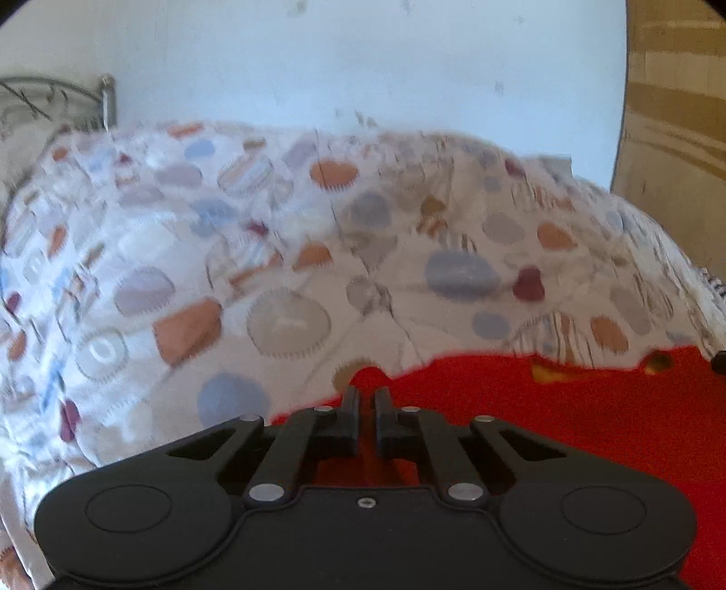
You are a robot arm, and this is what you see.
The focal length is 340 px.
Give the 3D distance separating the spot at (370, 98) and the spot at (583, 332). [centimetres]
The spot at (370, 98) and the spot at (583, 332) are 120.7 cm apart.
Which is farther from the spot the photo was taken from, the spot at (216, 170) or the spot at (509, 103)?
Between the spot at (216, 170) and the spot at (509, 103), the greater distance from the camera belongs to the spot at (509, 103).
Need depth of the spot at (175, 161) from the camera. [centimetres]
In this image, the depth of the spot at (175, 161) is roughly 42.4 cm.
